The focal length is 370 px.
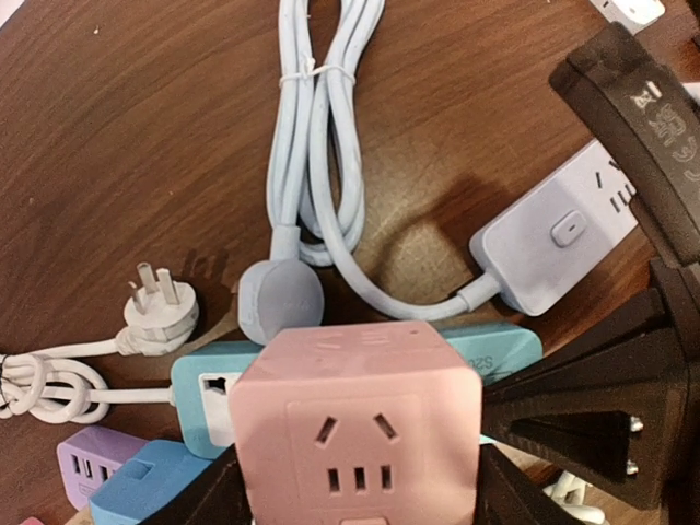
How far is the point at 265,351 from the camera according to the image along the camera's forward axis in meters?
0.102

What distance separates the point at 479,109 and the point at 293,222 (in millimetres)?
109

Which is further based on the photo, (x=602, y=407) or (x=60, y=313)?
(x=60, y=313)

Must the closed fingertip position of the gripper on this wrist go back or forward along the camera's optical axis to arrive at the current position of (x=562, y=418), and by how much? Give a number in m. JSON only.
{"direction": "forward", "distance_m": 0.021}

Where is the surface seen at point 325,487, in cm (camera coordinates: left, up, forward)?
(0.8, -5.2, 7.9)

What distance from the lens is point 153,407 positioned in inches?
6.78

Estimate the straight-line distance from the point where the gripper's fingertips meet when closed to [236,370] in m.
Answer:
0.071

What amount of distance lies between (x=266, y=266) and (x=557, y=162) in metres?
0.152

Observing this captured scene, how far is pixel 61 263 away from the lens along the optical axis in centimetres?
17.3

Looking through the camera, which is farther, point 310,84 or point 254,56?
point 254,56

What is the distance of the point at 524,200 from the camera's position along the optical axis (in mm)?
141

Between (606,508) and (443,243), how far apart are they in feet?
0.671

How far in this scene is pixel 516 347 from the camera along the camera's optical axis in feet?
0.453

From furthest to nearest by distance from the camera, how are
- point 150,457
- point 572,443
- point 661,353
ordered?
point 150,457
point 572,443
point 661,353

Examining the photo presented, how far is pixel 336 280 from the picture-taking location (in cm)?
17.0

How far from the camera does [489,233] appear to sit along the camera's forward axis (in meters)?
0.141

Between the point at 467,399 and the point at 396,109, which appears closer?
the point at 467,399

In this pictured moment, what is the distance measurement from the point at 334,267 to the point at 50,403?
7.76 inches

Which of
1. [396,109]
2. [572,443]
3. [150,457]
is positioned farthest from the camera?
[396,109]

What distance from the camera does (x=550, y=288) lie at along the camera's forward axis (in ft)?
0.463

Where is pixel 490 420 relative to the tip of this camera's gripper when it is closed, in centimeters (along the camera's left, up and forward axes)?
(-4.6, 0.0, 2.6)

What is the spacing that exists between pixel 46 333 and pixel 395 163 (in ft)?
0.766

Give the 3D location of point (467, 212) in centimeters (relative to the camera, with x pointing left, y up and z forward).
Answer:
(-5.1, 2.9, 16.9)

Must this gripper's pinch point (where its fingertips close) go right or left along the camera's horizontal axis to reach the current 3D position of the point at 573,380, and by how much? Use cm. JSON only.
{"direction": "right", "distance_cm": 6.2}

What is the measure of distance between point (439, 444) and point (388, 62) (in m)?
0.174

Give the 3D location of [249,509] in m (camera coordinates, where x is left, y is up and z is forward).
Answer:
(0.030, -0.065, 0.084)

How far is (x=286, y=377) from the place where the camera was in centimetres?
8.0
